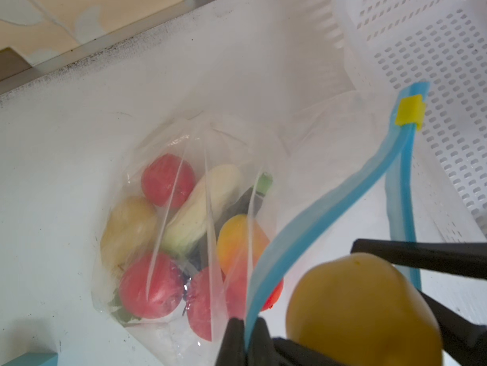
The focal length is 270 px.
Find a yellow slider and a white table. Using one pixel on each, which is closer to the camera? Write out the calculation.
Yellow slider: pixel (410, 110), depth ≈ 12.3 cm
White table: pixel (31, 191), depth ≈ 36.5 cm
Depths: 12.3 < 36.5
Closer to the camera: yellow slider
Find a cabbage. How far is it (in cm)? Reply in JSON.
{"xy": [202, 208], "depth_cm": 29.9}
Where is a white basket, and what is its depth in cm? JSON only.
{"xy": [486, 108], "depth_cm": 33.8}
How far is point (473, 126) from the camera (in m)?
0.34
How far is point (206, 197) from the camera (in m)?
0.30
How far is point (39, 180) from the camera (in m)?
0.37
